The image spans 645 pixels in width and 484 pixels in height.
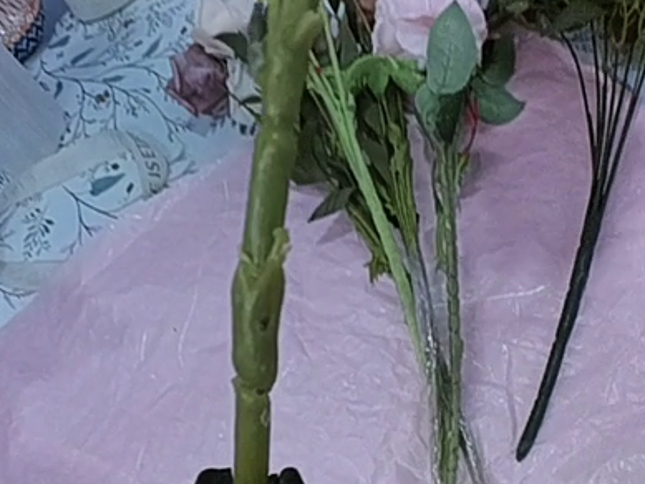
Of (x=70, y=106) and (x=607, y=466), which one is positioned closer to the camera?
(x=607, y=466)

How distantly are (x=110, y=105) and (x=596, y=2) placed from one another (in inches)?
15.33

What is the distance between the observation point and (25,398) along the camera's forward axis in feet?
1.08

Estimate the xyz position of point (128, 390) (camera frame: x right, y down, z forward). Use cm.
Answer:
(-11.3, 8.9, 31.3)

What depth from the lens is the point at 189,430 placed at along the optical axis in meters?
0.29

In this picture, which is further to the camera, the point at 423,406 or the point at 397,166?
the point at 397,166

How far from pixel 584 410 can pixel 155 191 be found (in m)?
0.31

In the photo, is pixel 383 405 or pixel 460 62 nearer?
pixel 383 405

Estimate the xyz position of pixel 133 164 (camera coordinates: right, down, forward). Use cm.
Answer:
(-14.4, -5.8, 41.0)

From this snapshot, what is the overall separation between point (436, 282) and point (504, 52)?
171mm

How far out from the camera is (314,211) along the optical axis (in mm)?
337

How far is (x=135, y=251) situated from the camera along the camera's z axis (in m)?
0.35

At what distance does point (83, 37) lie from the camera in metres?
0.54

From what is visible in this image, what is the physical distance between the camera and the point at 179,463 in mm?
282

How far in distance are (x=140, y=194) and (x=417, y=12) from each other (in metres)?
0.23

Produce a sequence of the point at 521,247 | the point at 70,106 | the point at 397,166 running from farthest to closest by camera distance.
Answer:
the point at 70,106 > the point at 397,166 > the point at 521,247

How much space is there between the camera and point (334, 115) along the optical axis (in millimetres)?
333

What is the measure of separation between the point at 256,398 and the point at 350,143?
0.26 m

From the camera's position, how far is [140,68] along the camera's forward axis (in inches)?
18.57

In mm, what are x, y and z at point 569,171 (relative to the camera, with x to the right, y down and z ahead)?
(144, -38, 304)

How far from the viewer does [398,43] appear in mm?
319

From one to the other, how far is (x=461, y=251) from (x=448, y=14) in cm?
13.0

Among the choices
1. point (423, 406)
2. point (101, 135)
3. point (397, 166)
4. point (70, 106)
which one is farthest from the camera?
point (70, 106)
